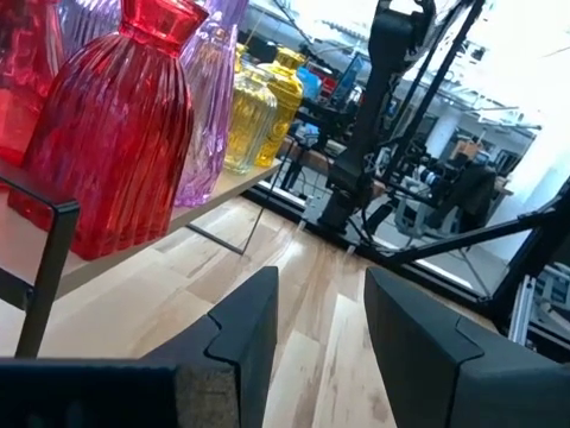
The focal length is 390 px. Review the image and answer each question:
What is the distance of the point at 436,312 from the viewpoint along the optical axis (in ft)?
0.25

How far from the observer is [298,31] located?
166.21 inches

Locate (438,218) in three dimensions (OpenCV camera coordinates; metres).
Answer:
(1.144, 0.031, 2.833)

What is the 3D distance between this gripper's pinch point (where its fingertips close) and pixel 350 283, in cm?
53.3

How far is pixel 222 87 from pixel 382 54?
1.440 ft

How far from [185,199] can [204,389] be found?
219mm

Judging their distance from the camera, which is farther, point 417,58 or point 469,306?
point 469,306

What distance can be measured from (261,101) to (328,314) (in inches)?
11.29

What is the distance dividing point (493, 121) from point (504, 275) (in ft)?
13.78

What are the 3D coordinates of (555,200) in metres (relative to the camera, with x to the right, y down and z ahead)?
(0.488, -0.025, 0.680)

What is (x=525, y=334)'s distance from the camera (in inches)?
26.03

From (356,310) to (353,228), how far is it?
0.26 metres

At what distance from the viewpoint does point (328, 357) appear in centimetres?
41.8

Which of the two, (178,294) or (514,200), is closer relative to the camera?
(178,294)

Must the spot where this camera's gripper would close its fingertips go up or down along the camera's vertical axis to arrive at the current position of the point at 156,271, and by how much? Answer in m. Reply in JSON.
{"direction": "down", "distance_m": 0.044}

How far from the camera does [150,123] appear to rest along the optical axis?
0.16 meters

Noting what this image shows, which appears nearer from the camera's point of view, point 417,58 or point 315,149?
point 417,58

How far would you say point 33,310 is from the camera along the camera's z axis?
13.7 cm

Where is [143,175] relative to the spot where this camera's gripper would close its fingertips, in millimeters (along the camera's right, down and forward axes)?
(-75, -37, 61)

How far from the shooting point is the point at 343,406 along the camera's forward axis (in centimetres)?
35.8

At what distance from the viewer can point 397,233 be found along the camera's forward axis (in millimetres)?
3136

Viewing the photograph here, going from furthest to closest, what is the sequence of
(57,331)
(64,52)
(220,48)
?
1. (57,331)
2. (220,48)
3. (64,52)

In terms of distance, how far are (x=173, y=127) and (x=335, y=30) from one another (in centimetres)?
431.9

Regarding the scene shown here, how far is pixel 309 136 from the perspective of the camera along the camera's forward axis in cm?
189.6

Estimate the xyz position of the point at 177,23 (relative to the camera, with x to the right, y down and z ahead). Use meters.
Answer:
(-0.044, -0.078, 0.158)

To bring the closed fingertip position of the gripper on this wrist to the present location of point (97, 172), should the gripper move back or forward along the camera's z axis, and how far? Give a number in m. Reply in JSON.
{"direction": "forward", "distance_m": 0.048}

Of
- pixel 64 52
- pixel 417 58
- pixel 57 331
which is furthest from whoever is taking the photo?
pixel 417 58
